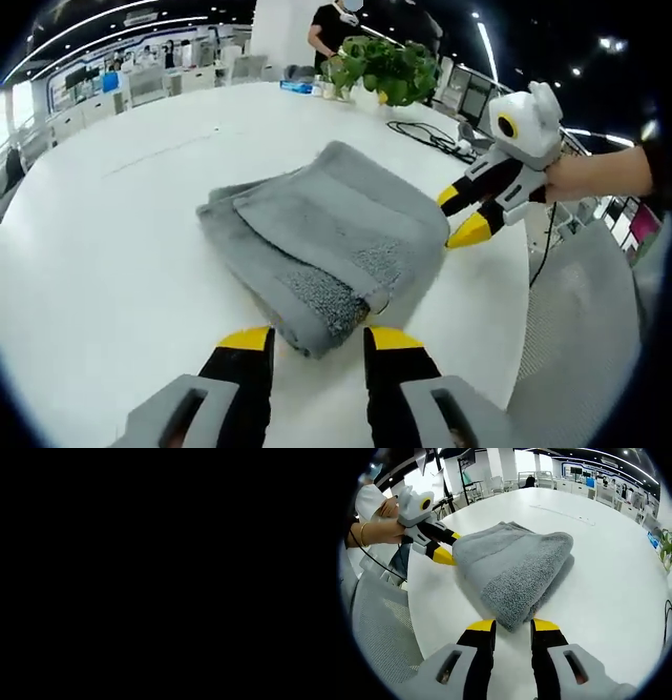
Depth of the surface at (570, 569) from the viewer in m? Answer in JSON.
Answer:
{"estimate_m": 0.187}
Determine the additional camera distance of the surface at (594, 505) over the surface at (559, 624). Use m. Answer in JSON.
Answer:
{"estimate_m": 0.340}
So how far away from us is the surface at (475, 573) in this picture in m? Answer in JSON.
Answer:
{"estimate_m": 0.148}
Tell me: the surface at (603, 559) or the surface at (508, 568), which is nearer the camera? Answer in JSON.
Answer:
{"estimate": "surface at (508, 568)"}
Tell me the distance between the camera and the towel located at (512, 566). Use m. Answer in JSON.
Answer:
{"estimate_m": 0.141}
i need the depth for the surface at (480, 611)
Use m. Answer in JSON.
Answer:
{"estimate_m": 0.162}
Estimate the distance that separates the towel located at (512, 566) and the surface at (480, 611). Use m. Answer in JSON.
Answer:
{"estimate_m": 0.087}
